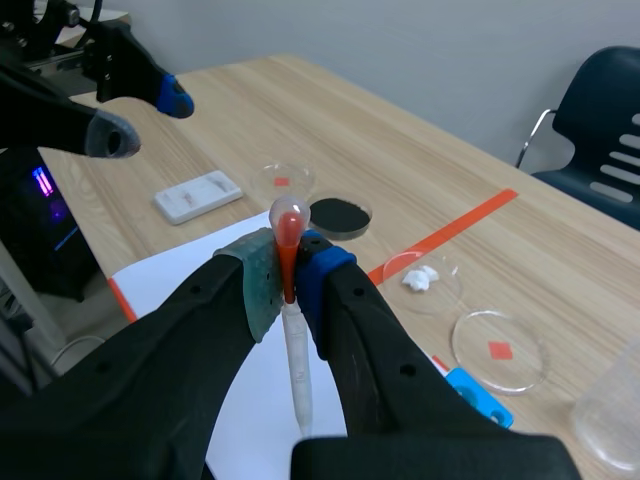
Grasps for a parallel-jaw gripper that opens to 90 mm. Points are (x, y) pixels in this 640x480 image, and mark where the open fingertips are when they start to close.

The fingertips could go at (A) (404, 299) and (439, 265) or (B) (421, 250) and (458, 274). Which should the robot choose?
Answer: A

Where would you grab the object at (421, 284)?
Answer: [[405, 271], [434, 293]]

